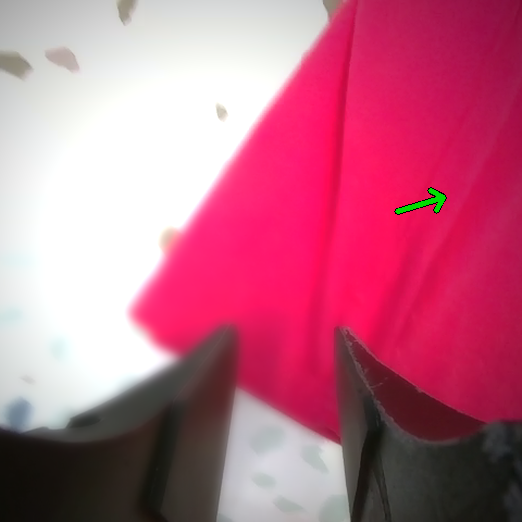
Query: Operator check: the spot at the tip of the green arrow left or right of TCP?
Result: Right!
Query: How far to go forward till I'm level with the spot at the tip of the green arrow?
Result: Approximately 8.0 centimetres.
